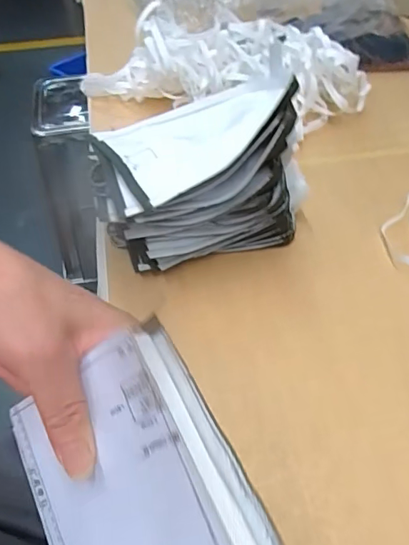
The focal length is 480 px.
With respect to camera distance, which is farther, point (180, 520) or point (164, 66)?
point (164, 66)

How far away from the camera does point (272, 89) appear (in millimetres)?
479

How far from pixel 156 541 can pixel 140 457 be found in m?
0.037

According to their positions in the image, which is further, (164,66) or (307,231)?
(164,66)

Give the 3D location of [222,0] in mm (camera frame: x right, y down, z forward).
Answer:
(33, -486, 866)

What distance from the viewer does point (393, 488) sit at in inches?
13.67

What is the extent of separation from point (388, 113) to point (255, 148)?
15.09 inches

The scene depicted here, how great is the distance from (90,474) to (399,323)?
0.333 metres

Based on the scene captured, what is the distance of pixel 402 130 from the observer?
0.665 m

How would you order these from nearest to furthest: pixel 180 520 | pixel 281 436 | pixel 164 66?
pixel 180 520 < pixel 281 436 < pixel 164 66

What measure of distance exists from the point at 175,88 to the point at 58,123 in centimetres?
50.8

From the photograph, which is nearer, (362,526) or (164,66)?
(362,526)

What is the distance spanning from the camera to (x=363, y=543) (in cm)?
32.2

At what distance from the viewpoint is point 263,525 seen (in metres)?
0.196

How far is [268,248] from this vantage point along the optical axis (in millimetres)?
518

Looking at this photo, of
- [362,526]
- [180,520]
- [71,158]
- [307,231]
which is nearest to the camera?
[180,520]

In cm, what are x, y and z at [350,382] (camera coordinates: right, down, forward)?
(12.8, 9.6, 40.9)

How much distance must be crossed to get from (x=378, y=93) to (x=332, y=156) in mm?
176

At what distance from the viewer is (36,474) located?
0.254 metres

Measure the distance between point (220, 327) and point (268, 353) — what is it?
5.1cm

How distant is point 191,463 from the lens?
0.200m

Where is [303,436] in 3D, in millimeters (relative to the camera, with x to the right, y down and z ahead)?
(80, 132, 379)

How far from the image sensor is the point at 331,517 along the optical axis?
337 millimetres
